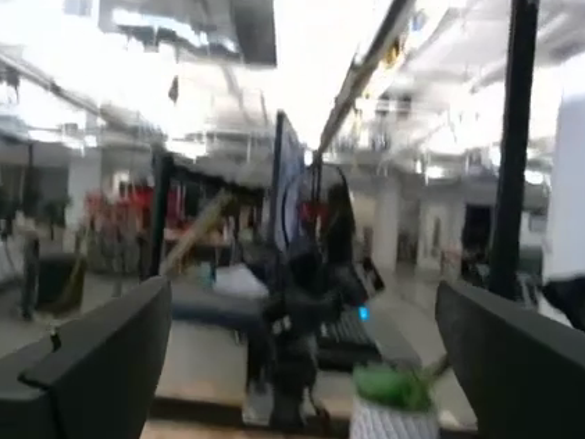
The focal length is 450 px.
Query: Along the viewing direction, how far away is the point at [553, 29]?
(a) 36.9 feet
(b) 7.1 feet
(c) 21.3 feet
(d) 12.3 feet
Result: d
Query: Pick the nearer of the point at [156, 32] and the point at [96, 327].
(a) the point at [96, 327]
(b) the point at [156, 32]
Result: a
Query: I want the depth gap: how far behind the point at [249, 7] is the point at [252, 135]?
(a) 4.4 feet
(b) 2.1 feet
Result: a
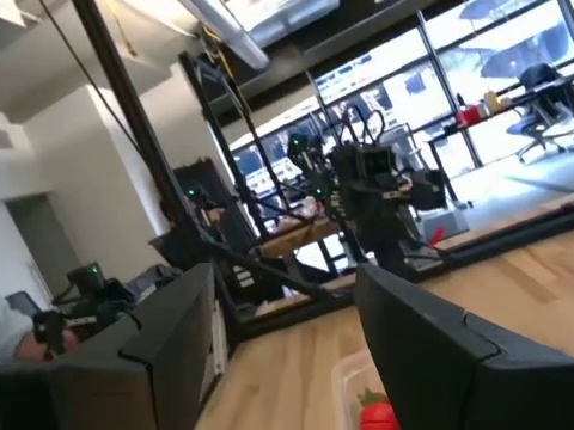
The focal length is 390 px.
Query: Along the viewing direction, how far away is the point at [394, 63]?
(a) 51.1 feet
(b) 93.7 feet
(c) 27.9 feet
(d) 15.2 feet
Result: d
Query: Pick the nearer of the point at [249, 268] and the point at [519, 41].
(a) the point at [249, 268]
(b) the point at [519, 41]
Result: a
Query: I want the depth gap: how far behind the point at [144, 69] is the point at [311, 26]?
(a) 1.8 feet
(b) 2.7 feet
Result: b
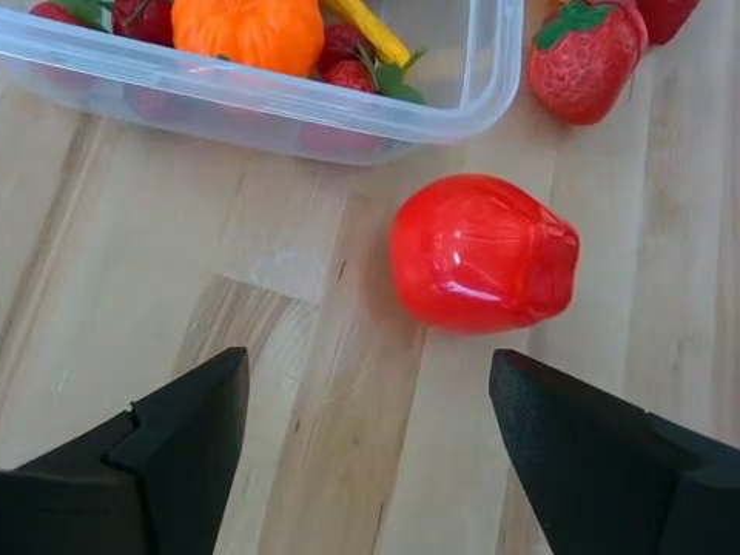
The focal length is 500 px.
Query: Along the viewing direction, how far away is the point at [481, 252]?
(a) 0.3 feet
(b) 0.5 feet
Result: b
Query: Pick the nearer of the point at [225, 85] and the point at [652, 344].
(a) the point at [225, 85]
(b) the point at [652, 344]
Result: a
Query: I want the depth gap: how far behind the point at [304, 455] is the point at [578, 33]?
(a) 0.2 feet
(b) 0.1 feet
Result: b
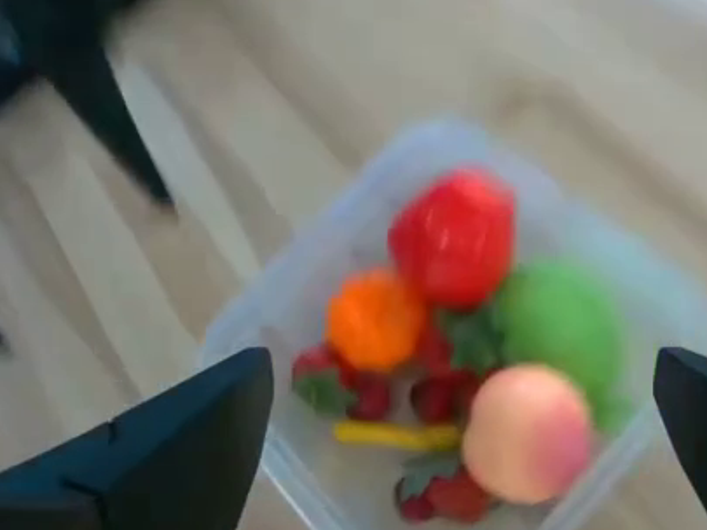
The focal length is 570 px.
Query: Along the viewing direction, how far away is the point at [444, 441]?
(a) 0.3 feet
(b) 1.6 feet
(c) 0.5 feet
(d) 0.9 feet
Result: d
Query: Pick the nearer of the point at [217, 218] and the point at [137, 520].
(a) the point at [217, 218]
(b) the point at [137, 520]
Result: b
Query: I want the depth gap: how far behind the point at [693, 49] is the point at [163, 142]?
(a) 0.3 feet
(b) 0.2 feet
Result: a
